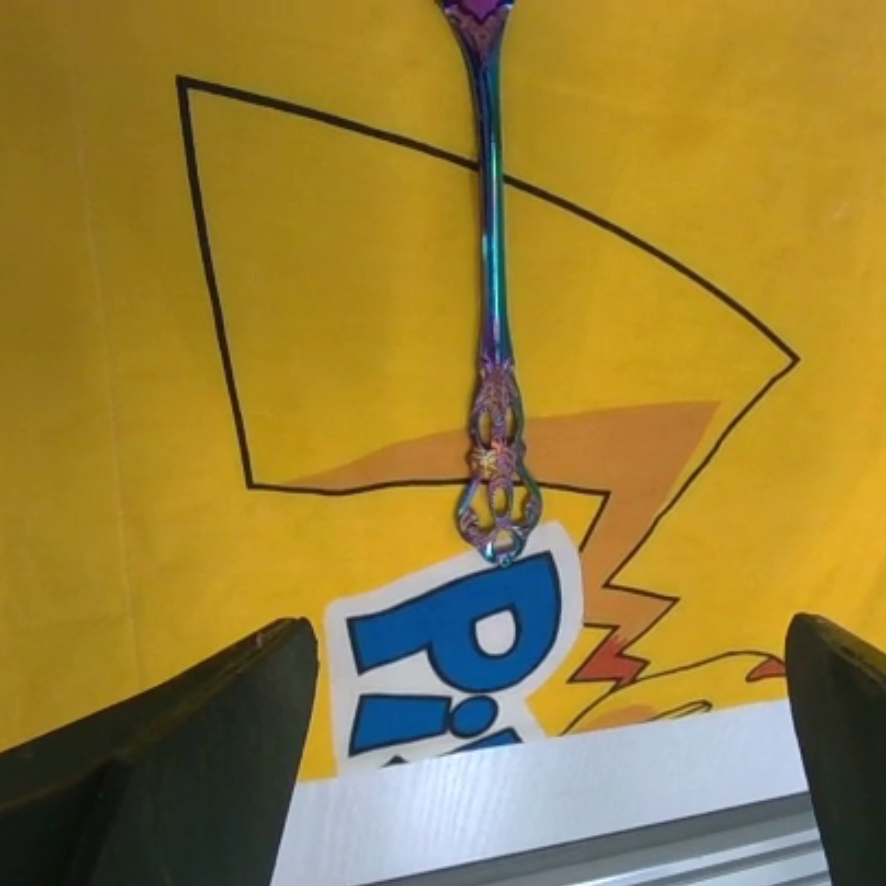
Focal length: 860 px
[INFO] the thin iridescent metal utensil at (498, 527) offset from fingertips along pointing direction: 0.076 meters
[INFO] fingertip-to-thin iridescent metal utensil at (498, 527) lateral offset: left: 0.014 meters
